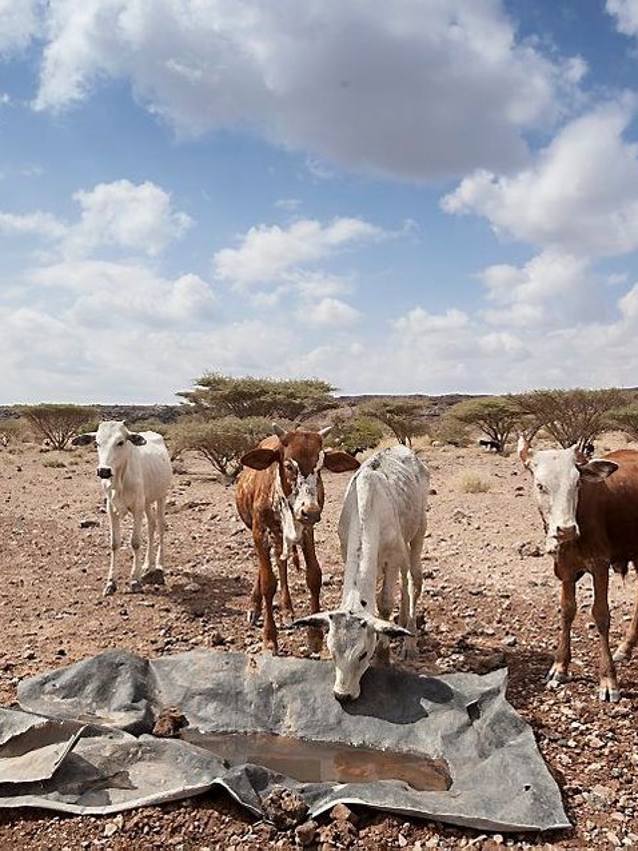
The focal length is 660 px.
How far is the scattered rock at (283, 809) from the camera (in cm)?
380.3
